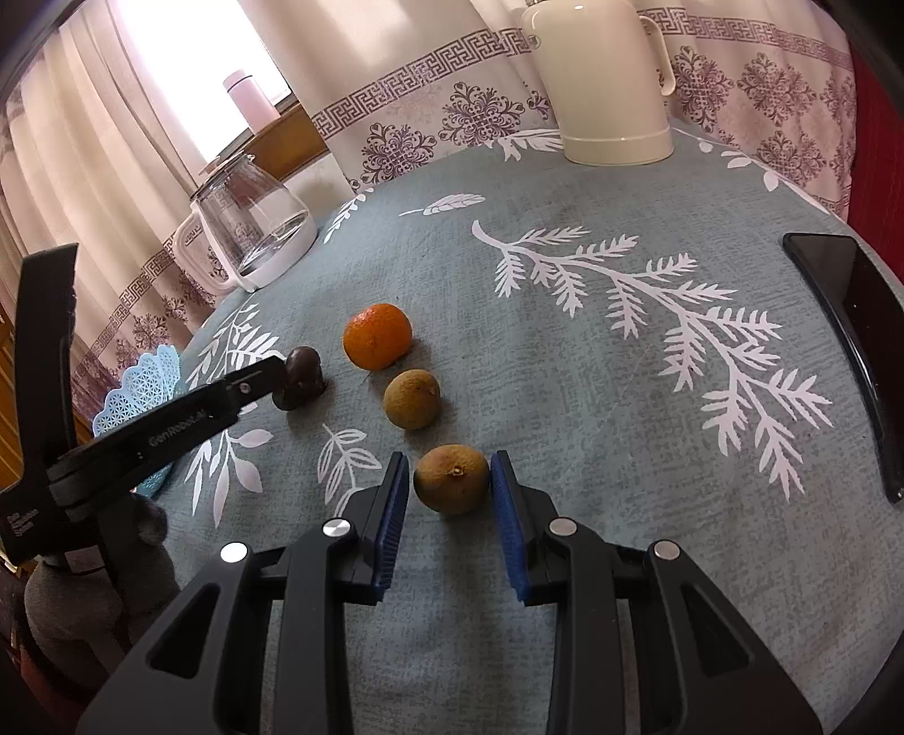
**Question:** From this photo, how wide is the orange (centimetres)?
**Answer:** 4.0 centimetres

**Question:** Next, the distance between the tan round fruit at pixel (x=453, y=473) and the orange at pixel (x=378, y=335). I need it in centimetres.
**Answer:** 9.7 centimetres

**Question:** Which has the lower depth value, the orange or the tan round fruit at pixel (x=453, y=473)?
**Answer:** the tan round fruit

